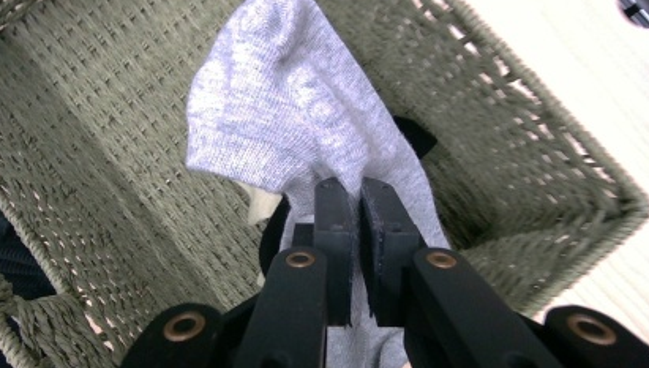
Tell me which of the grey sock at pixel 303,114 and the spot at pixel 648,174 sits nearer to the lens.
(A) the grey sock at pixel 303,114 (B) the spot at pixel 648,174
A
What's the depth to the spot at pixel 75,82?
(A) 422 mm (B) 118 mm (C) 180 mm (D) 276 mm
D
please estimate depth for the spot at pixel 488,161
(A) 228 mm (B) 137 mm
A
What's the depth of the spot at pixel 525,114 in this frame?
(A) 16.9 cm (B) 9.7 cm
A
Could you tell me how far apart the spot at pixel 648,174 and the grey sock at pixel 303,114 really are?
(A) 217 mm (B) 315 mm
B
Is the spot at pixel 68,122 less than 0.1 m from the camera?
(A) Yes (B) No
B
